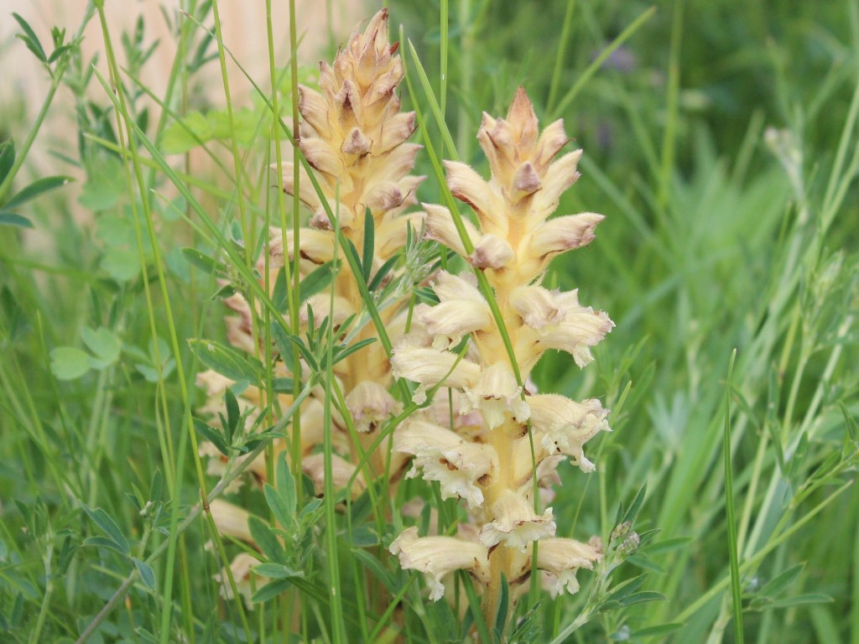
For this image, determine the depth of the broomrape plant located at [486, 371]. (in centimeters) Digits only.

36.2

How much distance lies between the green leaf located at [367, 245] and the spot at pixel [396, 167], point to point? (in centimeters) Digits only.

2.7

In the actual world, the broomrape plant located at [486, 371] is how far from the spot at pixel [474, 405]? (in centimeters) Digits only.

1.0

What's the depth to the green leaf located at [367, 245]? (in centimeters) Digits only.

38.6

how far apart the spot at pixel [465, 202] and the spot at pixel [829, 267]
(in centimeters) Digits only.

17.7

So which is further, the spot at pixel [829, 267] or the spot at pixel [474, 405]?

spot at pixel [829, 267]

Compute the depth of the spot at pixel [465, 202] in camera coordinates. (in centimeters) Digits only.

36.2

What's the distance to the spot at pixel [396, 167] from the camera position? (in centimeters) Digits only.

39.9

